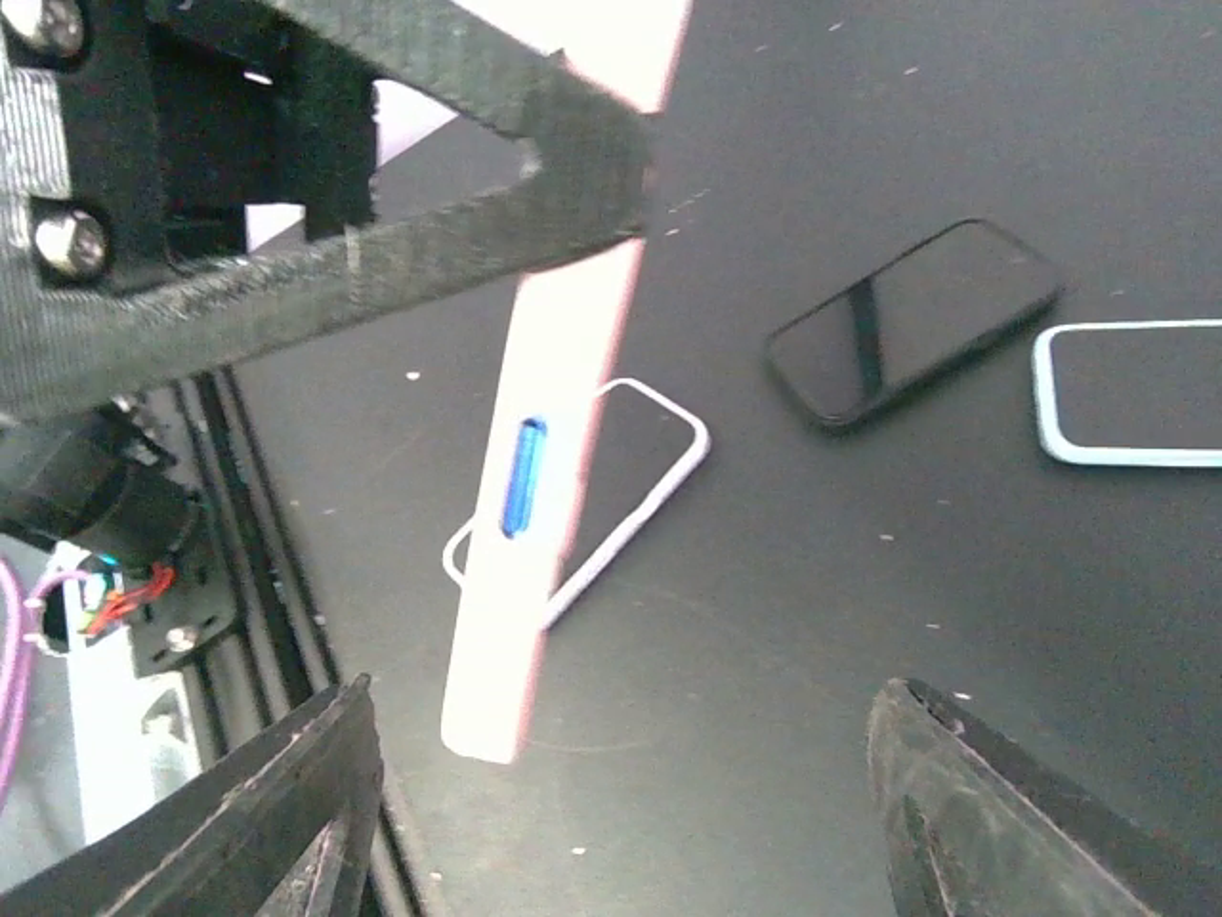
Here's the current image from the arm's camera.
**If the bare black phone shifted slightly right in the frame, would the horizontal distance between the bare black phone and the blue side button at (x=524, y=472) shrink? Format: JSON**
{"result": "no"}

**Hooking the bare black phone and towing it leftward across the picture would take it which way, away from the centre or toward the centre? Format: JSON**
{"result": "toward the centre"}

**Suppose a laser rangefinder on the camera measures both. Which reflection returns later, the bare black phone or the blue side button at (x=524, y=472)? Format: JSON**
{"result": "the bare black phone"}

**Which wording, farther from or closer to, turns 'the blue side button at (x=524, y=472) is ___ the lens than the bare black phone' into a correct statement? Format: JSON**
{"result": "closer to"}

